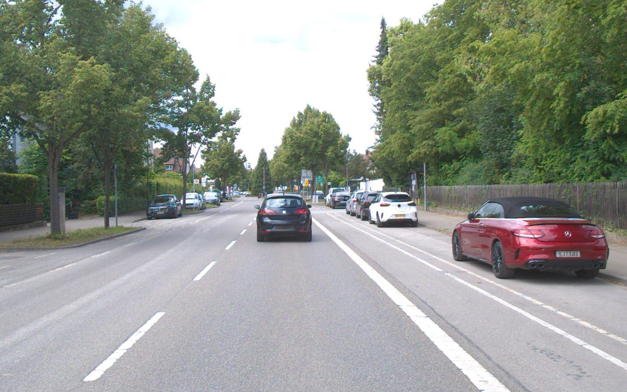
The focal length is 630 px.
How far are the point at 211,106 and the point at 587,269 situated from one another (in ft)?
130

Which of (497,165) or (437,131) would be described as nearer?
(497,165)

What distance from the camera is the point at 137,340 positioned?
6556mm

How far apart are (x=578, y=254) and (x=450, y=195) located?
2307cm

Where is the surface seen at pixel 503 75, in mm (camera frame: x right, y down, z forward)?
(5893, -3537, 19431)

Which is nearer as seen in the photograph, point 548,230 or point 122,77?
point 548,230

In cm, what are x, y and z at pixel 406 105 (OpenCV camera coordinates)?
(619, -571, 4162)

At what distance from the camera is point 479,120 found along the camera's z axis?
91.8ft

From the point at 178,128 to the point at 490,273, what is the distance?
1584 inches

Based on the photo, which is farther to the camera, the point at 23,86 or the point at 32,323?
the point at 23,86

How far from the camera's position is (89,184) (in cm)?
4585

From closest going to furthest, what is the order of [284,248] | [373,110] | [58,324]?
[58,324] → [284,248] → [373,110]

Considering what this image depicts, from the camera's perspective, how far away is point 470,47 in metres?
19.9

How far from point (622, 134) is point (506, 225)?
34.8ft

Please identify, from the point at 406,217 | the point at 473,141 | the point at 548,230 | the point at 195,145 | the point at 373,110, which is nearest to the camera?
the point at 548,230

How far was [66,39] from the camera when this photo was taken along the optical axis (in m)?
19.7

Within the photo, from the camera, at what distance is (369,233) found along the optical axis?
22.9 m

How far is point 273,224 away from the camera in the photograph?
18.6 meters

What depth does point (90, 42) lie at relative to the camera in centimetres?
1940

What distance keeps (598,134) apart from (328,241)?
8.26m

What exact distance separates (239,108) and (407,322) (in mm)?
43525

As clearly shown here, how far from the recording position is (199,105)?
4743cm

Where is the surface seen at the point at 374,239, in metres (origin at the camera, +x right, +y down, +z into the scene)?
(1.94, 1.33, 20.07)
